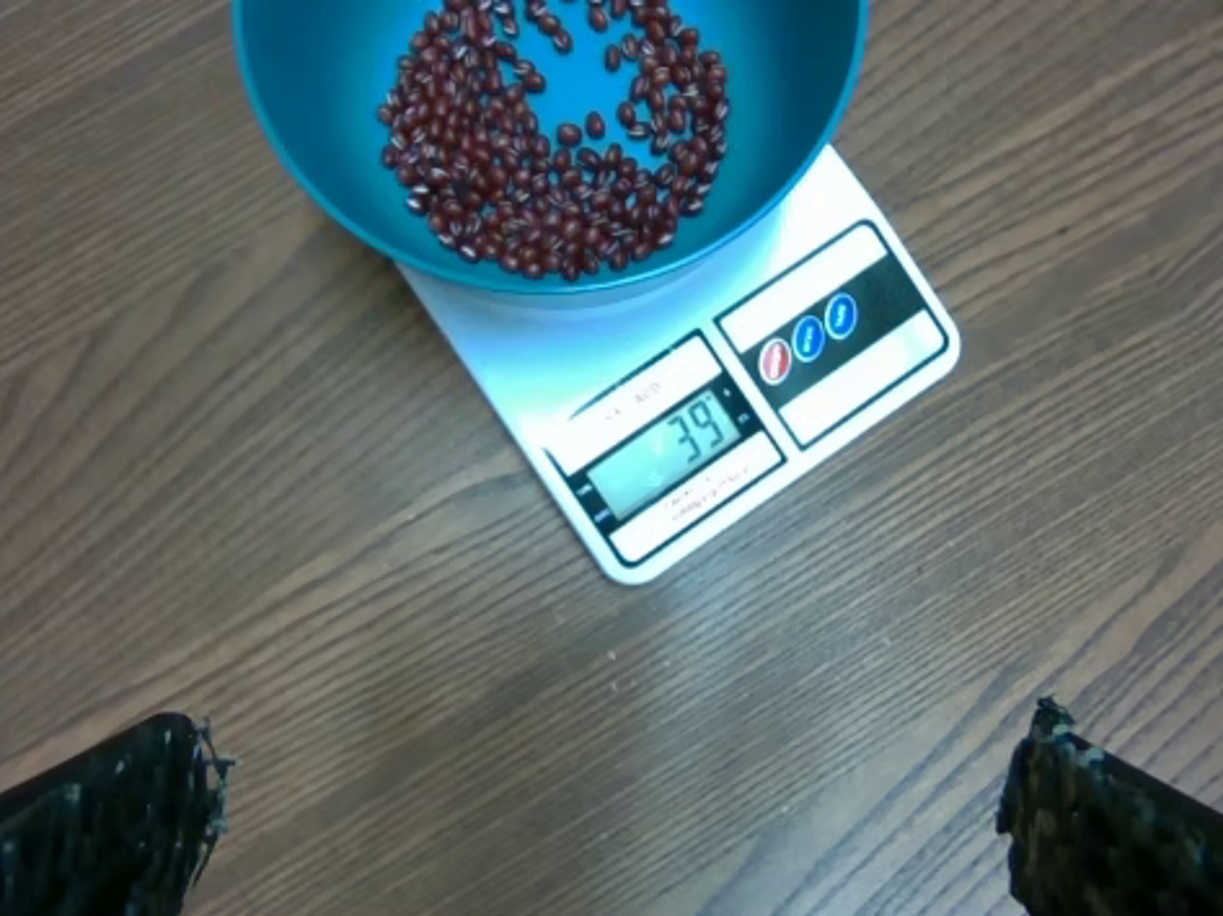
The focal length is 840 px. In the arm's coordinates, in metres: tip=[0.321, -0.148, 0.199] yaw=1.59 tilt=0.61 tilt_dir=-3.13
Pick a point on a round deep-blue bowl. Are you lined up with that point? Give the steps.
Round deep-blue bowl: pixel (319, 47)
Going straight down, the gripper lands at: (610, 652)
Error right in the picture ≈ -0.089 m
Error up in the picture ≈ 0.181 m
Picture right, in the arm's axes = (cos(yaw), sin(yaw)) = (cos(1.59), sin(1.59)) = (-0.019, 1.000)
Picture up, in the arm's axes = (-sin(yaw), cos(yaw)) = (-1.000, -0.019)
Move = error right × picture right + error up × picture up = -0.089 × (-0.019, 1.000) + 0.181 × (-1.000, -0.019) = (-0.179, -0.092) m
Target = tip + move = (0.321, -0.148) + (-0.179, -0.092) = (0.142, -0.240) m
Distance to move = √((-0.179)² + (-0.092)²) = 0.201 m
Lined up (within 0.02 m)? 0.201 ≥ 0.02, so no
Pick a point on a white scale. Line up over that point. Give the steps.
White scale: pixel (681, 386)
Going straight down, the gripper lands at: (610, 652)
Error right in the picture ≈ 0.024 m
Error up in the picture ≈ 0.091 m
Picture right, in the arm's axes = (cos(yaw), sin(yaw)) = (cos(1.59), sin(1.59)) = (-0.019, 1.000)
Picture up, in the arm's axes = (-sin(yaw), cos(yaw)) = (-1.000, -0.019)
Move = error right × picture right + error up × picture up = 0.024 × (-0.019, 1.000) + 0.091 × (-1.000, -0.019) = (-0.091, 0.022) m
Target = tip + move = (0.321, -0.148) + (-0.091, 0.022) = (0.230, -0.126) m
Distance to move = √((-0.091)² + 0.022²) = 0.094 m
Lined up already (within 0.02 m)? 0.094 ≥ 0.02, so no
